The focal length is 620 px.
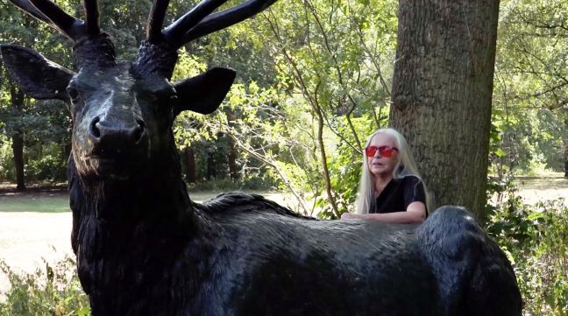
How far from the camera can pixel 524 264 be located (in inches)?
249

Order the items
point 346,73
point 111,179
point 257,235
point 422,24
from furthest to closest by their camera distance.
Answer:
point 346,73
point 422,24
point 257,235
point 111,179

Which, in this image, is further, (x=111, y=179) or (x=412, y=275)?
(x=412, y=275)

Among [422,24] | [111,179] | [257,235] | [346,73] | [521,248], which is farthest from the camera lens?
[521,248]

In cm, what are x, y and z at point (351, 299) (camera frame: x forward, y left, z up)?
(245, -27, -56)

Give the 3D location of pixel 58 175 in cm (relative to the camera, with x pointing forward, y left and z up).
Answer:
(3312, 1212, -94)

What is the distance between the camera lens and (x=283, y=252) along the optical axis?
2.38 metres

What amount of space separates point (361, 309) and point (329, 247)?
277 millimetres

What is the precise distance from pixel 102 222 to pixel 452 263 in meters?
1.46

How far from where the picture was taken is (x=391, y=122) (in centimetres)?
488

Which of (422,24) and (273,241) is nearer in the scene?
(273,241)

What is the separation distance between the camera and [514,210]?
25.1 feet

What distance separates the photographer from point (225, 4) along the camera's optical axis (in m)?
6.84

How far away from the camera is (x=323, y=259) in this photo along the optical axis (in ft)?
8.09

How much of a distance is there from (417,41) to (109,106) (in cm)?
326

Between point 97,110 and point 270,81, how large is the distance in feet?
72.9

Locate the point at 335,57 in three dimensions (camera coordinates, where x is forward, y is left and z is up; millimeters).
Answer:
(5547, -461, 907)

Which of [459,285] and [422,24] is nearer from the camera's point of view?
[459,285]

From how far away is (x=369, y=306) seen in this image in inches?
97.2

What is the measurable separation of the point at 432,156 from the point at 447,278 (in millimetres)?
2142

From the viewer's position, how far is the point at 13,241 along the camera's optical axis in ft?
43.1

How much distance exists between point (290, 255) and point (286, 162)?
255 inches

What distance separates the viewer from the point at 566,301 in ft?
17.4
